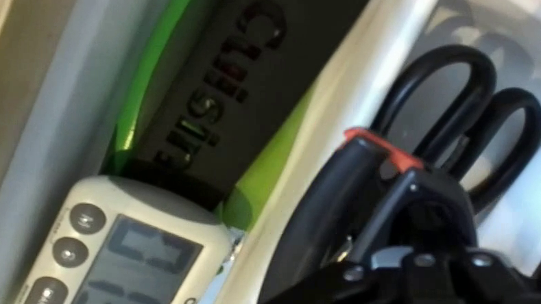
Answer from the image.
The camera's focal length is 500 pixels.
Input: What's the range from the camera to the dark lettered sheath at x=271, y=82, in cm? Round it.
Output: 20 centimeters
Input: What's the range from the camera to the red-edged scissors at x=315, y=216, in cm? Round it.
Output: 16 centimeters
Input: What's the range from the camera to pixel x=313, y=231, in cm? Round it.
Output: 16 centimeters
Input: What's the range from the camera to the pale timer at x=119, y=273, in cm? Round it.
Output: 20 centimeters
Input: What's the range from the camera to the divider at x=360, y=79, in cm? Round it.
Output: 18 centimeters
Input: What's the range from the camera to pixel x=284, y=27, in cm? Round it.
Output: 19 centimeters
